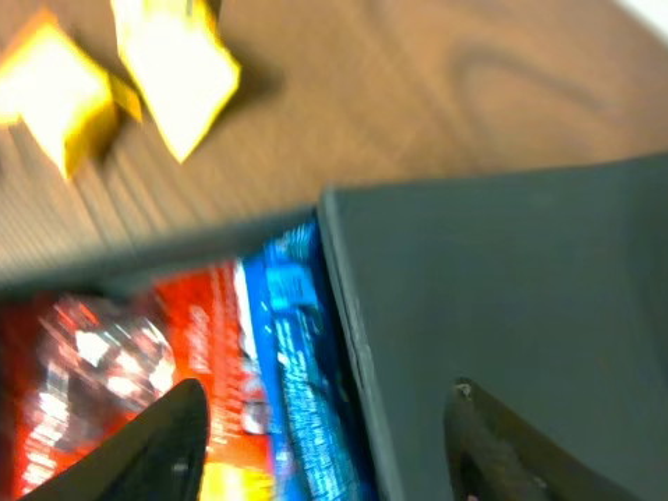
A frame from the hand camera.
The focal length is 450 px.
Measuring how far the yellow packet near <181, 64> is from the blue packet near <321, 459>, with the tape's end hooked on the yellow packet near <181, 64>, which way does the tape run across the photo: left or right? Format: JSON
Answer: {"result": "right"}
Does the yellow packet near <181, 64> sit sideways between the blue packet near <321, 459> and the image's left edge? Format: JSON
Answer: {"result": "yes"}
